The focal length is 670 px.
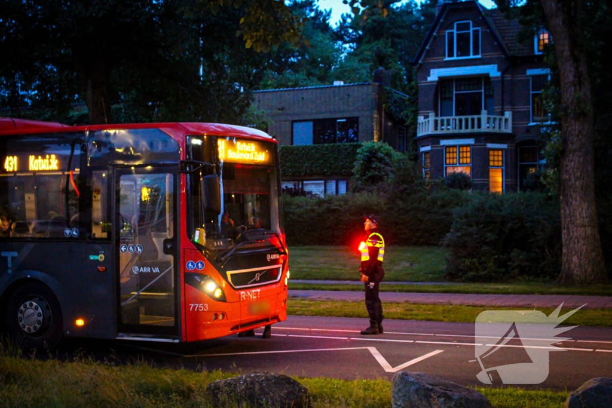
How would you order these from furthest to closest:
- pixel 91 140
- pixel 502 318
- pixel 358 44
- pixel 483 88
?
pixel 358 44 > pixel 483 88 > pixel 502 318 > pixel 91 140

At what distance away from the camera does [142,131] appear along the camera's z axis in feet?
31.1

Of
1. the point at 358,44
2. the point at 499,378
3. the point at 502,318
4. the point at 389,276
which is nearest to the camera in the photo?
the point at 499,378

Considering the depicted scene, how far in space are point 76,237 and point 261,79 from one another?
44.8m

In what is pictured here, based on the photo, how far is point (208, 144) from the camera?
934cm

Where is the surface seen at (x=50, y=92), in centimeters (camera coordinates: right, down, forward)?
(-897, -390, 2347)

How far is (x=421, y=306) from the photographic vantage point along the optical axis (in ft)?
47.8

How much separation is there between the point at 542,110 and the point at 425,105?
6233 mm

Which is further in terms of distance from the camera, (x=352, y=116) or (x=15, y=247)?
(x=352, y=116)

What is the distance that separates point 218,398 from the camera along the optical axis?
6180 mm

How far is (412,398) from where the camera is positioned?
5574 millimetres

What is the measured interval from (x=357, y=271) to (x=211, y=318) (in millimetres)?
12261

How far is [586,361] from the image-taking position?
348 inches

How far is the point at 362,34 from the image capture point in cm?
6944

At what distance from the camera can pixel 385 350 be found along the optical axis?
9766 millimetres

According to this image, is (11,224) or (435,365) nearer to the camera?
(435,365)

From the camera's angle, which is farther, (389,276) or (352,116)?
(352,116)

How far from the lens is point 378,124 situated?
40219mm

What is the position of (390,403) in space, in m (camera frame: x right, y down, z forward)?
(0.82, 1.95, 6.52)

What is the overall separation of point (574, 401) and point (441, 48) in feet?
109

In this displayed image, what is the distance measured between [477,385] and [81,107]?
4254cm

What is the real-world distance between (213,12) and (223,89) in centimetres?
1266

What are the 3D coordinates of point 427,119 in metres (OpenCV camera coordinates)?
(6.65, -4.61, 36.53)
